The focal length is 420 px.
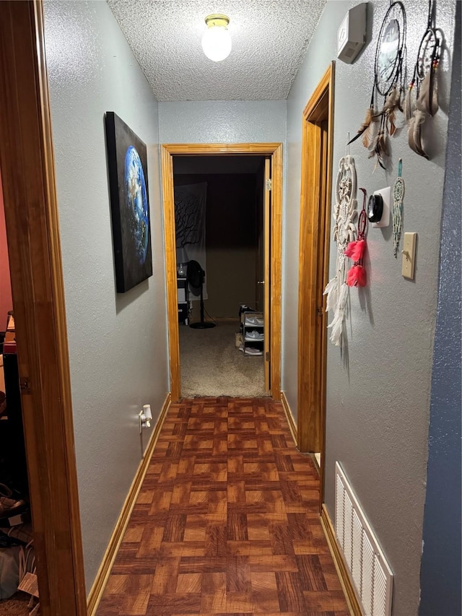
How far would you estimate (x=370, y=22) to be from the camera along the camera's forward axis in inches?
51.7

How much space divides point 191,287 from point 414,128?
18.4ft

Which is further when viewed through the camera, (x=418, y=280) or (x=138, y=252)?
(x=138, y=252)

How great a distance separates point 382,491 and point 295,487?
1.18 m

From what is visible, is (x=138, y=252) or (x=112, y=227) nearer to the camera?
(x=112, y=227)

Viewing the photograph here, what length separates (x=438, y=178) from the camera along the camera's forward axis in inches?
34.5

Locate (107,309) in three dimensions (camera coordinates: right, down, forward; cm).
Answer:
(-53, 1, 180)

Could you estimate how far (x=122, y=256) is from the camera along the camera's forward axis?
1.96m

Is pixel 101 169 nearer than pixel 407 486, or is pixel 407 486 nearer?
pixel 407 486

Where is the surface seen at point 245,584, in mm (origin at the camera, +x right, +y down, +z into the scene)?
(59, 1101, 1682)

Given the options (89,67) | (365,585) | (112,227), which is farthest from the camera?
(112,227)

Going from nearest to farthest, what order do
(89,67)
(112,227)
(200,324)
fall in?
(89,67)
(112,227)
(200,324)

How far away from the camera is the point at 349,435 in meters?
1.58

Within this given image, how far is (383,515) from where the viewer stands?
4.00 feet

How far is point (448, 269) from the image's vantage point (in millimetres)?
877

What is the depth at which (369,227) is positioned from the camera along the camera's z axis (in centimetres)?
136

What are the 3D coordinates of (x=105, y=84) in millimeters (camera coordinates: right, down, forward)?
(-545, -969, 1828)

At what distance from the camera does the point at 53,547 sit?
1.38 meters

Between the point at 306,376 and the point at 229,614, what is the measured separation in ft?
4.61

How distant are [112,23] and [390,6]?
4.54ft

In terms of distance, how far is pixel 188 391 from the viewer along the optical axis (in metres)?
3.77

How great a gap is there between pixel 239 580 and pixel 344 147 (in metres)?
1.77

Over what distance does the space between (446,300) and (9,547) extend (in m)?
1.80
